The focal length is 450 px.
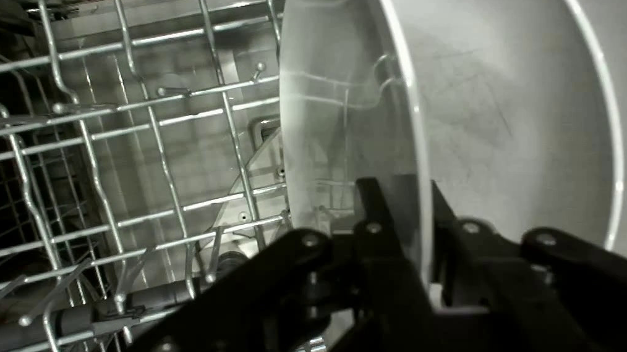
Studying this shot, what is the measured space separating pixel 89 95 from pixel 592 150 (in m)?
0.68

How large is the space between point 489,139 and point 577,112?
38 mm

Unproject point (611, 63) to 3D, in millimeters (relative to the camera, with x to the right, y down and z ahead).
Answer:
(105, -40, 158)

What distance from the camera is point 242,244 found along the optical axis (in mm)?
325

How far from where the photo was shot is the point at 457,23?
17.0 cm

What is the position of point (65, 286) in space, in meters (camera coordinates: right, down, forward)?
(-0.150, 0.067, 0.277)

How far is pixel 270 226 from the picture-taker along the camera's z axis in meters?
0.33

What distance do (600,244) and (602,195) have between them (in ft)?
0.05

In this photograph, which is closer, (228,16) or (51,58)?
(51,58)

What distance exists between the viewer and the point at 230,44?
66.6 cm

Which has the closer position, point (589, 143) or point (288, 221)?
point (589, 143)

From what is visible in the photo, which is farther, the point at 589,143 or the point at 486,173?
the point at 486,173

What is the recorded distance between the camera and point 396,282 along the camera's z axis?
0.10m

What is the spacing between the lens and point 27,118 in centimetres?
26.9

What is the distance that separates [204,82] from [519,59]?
600 mm

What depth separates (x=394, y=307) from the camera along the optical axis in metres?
0.09

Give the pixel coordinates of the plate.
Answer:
(364, 129)

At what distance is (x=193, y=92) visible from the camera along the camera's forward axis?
284 mm
